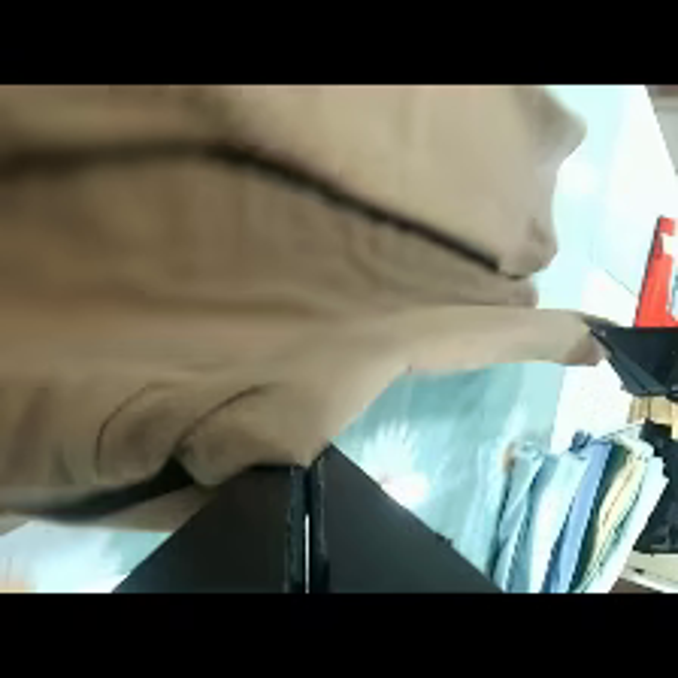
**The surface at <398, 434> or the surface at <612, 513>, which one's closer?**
surface at <398, 434>

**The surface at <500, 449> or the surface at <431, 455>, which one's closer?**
surface at <431, 455>

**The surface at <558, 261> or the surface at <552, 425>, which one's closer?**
surface at <558, 261>

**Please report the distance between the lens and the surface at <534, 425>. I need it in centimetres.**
84.7

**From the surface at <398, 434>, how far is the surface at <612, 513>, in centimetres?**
88.6

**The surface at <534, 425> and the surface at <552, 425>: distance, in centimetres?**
8.3

